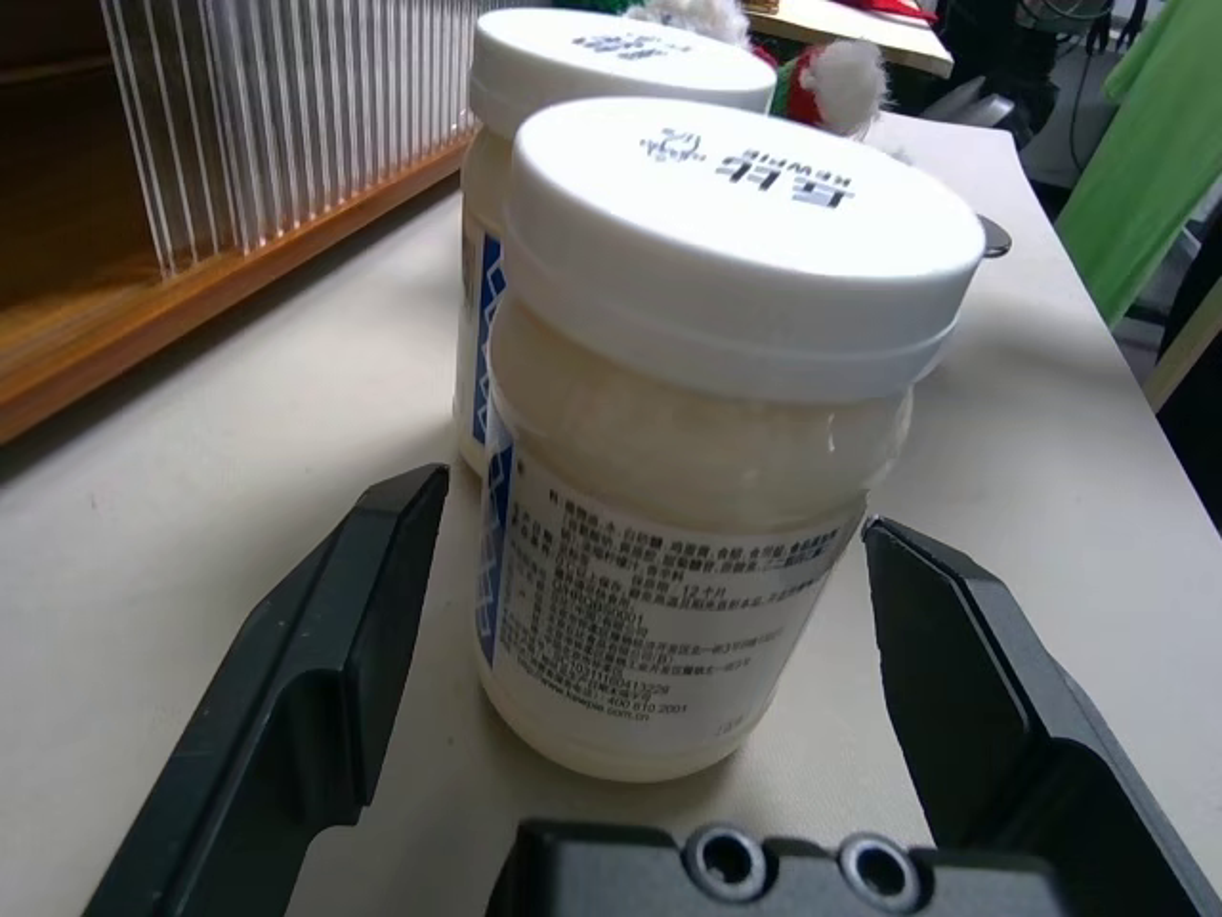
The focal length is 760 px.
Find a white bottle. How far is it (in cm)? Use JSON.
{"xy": [736, 281], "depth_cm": 7.6}
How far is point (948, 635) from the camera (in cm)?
8.8
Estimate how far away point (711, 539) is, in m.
0.09
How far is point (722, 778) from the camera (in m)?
0.14
